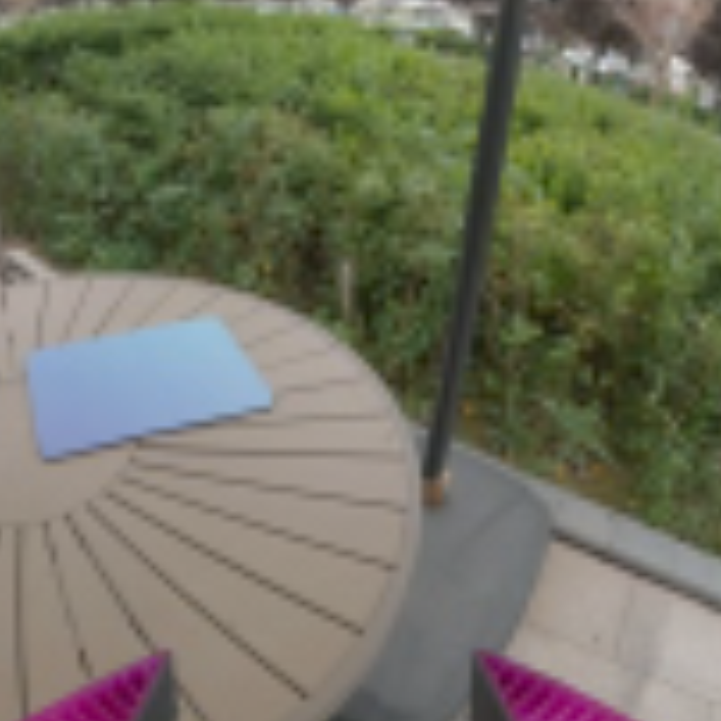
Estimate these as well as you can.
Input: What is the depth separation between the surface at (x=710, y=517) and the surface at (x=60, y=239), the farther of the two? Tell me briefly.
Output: Estimated 0.94 metres.
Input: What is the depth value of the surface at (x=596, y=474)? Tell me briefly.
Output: Depth: 1.74 metres.
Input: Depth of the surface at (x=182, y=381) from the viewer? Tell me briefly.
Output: Roughly 0.69 metres.
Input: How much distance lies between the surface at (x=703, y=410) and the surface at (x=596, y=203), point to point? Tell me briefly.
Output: Close to 0.66 metres.
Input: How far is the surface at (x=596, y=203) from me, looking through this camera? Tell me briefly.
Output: Depth: 1.67 metres.
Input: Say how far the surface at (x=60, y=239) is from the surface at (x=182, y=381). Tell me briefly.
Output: Estimated: 2.25 metres.
